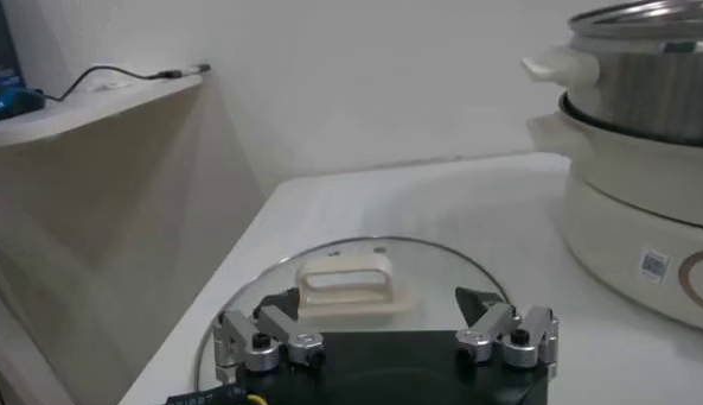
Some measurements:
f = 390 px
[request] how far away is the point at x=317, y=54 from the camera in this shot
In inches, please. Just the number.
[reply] 25
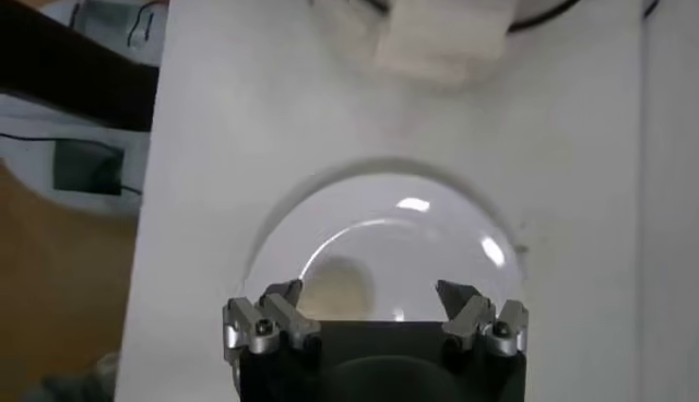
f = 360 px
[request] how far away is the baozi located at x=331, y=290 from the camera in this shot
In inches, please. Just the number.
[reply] 15
